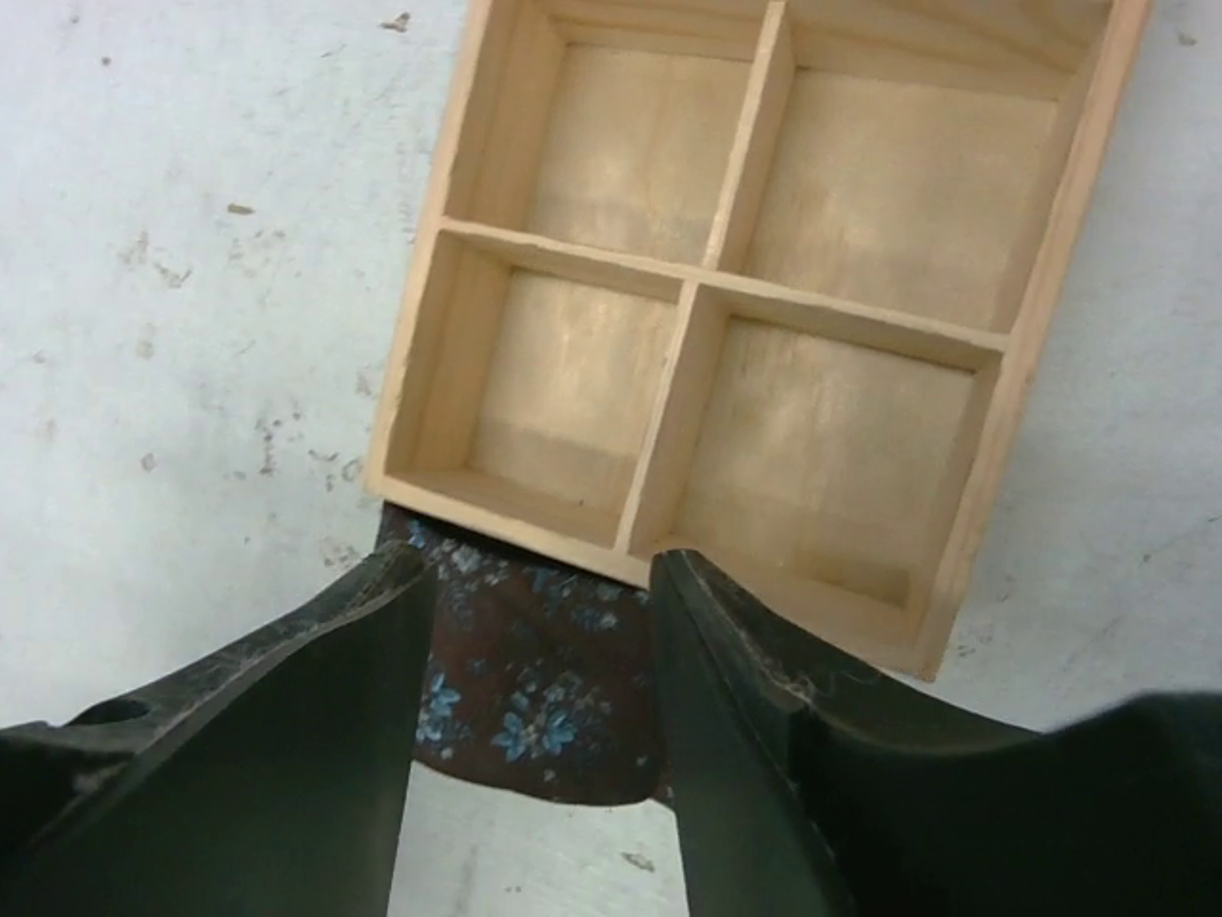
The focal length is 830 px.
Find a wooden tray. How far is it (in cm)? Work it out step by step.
Pixel: (743, 211)
Edge pixels: (439, 152), (1042, 341)
Span in the image = sqrt((1042 - 439)^2 + (341 - 152)^2) = 632 px
Physical span ≈ 16.1 cm
Depth = focal length * physical span / span in the image = 830 * 16.1 / 632 = 21.1 cm
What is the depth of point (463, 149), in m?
0.234
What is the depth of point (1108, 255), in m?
0.220
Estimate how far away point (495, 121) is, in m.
0.246
